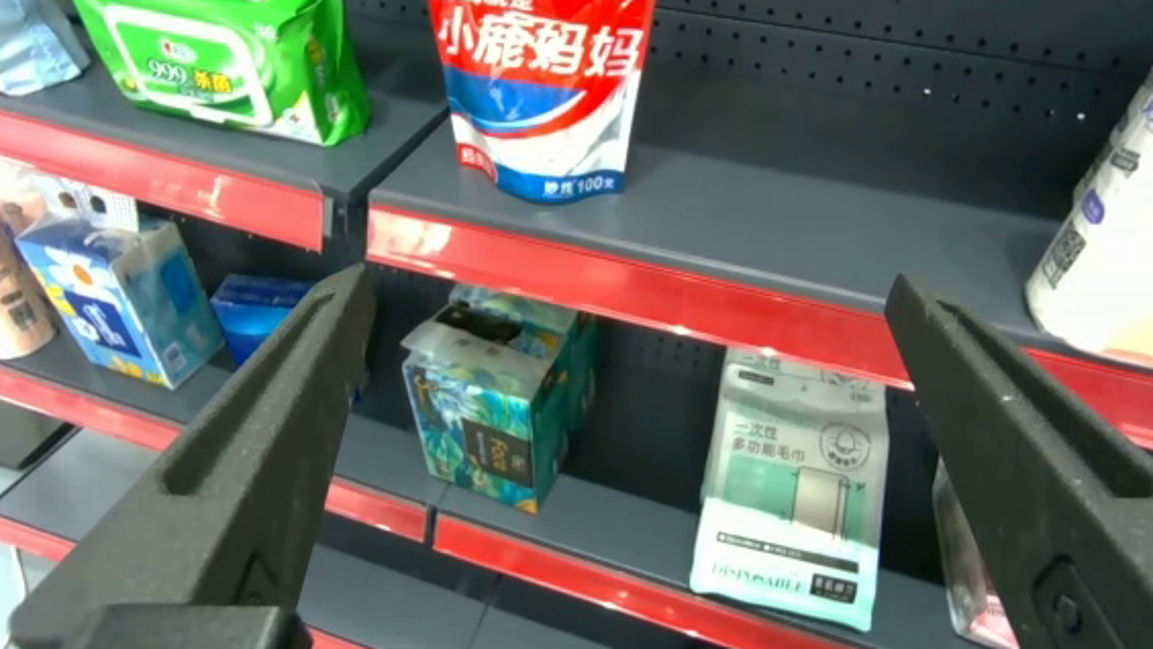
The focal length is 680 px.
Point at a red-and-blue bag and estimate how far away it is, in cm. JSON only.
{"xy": [539, 68], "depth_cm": 40.4}
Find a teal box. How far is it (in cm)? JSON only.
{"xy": [498, 398], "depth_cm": 57.8}
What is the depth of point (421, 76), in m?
0.56
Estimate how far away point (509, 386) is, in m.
0.58
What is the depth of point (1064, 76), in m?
0.52
